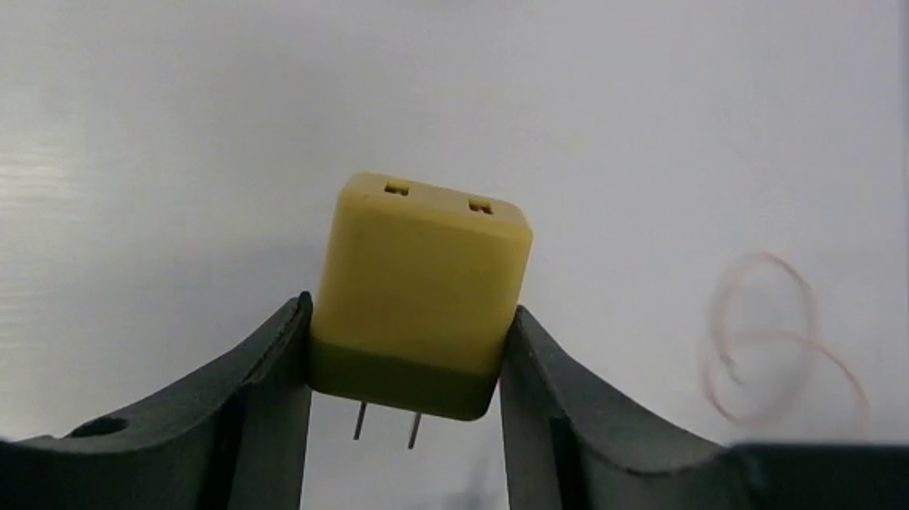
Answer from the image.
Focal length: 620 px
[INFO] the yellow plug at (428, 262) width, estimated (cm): 3.9
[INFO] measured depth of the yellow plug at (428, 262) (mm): 122
